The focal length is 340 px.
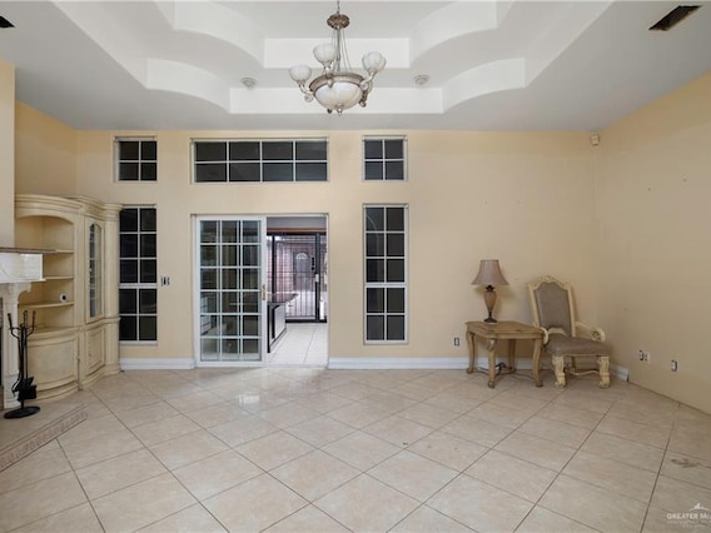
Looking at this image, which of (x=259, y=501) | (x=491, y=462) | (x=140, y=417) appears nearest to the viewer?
(x=259, y=501)

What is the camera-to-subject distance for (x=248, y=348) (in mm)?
4557

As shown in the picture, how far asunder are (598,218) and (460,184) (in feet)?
5.93

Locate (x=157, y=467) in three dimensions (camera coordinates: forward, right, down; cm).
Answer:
(228, -136, 137)

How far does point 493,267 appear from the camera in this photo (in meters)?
4.26

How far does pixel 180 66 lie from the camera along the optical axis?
11.2 feet

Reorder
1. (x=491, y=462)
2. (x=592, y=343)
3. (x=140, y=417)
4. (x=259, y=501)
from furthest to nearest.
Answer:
(x=592, y=343), (x=140, y=417), (x=491, y=462), (x=259, y=501)

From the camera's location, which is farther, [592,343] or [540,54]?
[592,343]

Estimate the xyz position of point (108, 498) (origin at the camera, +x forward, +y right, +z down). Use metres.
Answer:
(1.97, -1.47, 1.38)

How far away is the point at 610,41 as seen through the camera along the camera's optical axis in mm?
2802

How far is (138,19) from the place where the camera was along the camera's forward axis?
2.76 metres

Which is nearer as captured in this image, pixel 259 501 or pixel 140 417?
pixel 259 501

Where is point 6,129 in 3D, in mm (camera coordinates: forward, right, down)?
(2828, -3028, -1188)

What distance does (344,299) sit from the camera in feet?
14.8

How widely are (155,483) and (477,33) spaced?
423cm

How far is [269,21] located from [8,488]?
3977 millimetres

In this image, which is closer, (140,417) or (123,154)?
(140,417)

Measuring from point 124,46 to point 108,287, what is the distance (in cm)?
266

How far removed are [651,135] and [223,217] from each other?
504 centimetres

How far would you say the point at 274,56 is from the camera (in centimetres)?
337

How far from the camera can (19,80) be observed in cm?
310

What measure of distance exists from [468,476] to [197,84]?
422 centimetres

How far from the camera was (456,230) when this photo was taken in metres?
4.56
